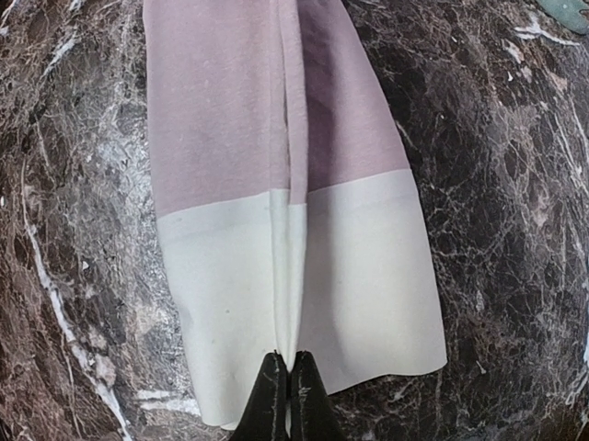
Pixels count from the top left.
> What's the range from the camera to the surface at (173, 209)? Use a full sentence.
The range from the camera to the surface at (173, 209) is 0.106 meters.
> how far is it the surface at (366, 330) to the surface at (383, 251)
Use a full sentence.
A string stretched from the surface at (366, 330) to the surface at (383, 251) would measure 0.028 meters.
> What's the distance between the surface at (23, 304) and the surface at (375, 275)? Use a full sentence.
The direct distance between the surface at (23, 304) and the surface at (375, 275) works out to 0.159 meters.
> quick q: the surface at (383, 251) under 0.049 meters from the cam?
no
